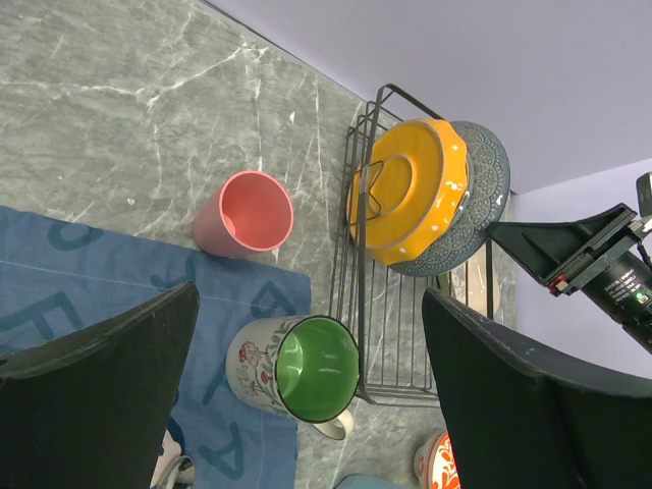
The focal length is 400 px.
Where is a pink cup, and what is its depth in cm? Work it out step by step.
Location: (246, 219)
Endpoints: (213, 253), (280, 186)
Span in the image = √((280 - 213)² + (253 - 186)²) = 95 px
True span ≈ 10.1 cm
Depth = focal length · true span / span in the image = 400 · 10.1 / 95 = 42.5 cm
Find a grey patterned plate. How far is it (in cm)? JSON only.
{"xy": [465, 236], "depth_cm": 45.8}
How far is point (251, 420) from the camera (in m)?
0.442
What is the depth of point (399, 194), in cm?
49.3
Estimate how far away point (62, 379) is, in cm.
7.4
